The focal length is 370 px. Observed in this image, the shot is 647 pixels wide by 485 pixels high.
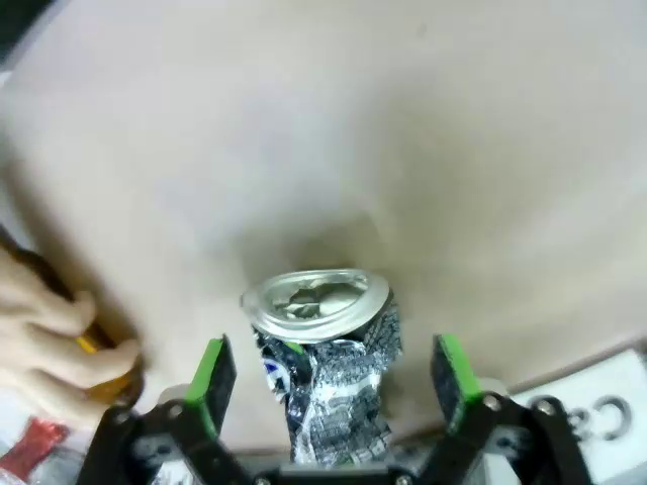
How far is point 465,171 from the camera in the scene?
0.142 metres

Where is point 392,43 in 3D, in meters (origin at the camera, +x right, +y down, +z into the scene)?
(0.026, -0.079, 0.122)

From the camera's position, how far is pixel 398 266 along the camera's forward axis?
0.168 metres

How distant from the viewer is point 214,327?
8.21 inches

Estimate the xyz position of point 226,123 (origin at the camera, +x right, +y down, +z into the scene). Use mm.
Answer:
(-42, -55, 148)

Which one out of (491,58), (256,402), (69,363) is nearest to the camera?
(491,58)

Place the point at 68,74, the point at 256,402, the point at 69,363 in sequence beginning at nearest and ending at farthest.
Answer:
the point at 68,74 → the point at 69,363 → the point at 256,402

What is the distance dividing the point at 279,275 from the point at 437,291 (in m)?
0.076

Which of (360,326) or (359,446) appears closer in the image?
(360,326)

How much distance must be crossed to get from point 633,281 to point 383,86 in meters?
0.170

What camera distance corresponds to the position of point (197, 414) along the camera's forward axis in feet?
0.291

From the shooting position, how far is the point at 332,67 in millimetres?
130

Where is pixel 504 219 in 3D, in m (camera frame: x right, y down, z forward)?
(0.081, -0.014, 0.148)

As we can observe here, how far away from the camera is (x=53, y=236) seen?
0.199m

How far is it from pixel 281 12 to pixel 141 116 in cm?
8.2

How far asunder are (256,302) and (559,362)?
0.588 feet

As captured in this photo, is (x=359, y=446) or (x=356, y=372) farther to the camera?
(x=359, y=446)

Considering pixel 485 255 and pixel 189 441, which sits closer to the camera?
pixel 189 441

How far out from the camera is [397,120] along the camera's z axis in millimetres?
137

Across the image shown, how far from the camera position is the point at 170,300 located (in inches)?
8.04

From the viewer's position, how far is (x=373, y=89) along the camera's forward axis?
0.434ft

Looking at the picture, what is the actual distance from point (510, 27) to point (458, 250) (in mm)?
100

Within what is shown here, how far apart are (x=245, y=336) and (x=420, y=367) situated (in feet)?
0.338
